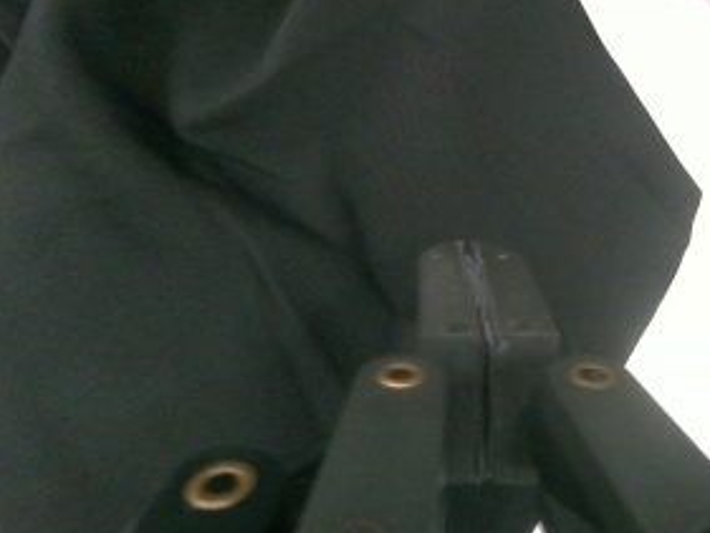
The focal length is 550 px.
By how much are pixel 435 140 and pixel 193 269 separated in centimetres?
5.9

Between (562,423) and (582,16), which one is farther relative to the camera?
(582,16)

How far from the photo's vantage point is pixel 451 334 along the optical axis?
0.252ft

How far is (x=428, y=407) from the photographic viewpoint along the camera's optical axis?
0.065m

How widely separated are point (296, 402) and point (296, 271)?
0.025 metres

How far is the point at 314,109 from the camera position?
119 millimetres

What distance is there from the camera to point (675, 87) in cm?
14.7

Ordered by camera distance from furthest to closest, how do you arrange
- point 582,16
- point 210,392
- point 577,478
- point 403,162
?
1. point 582,16
2. point 403,162
3. point 210,392
4. point 577,478

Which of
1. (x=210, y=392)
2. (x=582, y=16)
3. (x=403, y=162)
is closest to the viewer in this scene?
(x=210, y=392)

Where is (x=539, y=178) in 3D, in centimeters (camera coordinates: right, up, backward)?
(4.4, 2.1, -12.8)

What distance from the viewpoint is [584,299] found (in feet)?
0.371

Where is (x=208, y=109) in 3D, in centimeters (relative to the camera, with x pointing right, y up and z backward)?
(-2.9, 3.1, -11.2)

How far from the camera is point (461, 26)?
0.438 feet

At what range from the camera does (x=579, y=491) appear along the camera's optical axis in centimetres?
5.8

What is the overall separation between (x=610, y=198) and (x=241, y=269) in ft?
0.282

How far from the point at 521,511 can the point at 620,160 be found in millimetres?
87

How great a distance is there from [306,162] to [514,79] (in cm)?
6.0

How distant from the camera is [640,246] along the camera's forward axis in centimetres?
11.9

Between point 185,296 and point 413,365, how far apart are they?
49 mm

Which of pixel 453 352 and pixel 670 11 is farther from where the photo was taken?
pixel 670 11

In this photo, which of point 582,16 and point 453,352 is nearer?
point 453,352

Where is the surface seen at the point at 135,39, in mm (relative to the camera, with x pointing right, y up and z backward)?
(-43, 45, -112)

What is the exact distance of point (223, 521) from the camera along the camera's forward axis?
0.054 metres
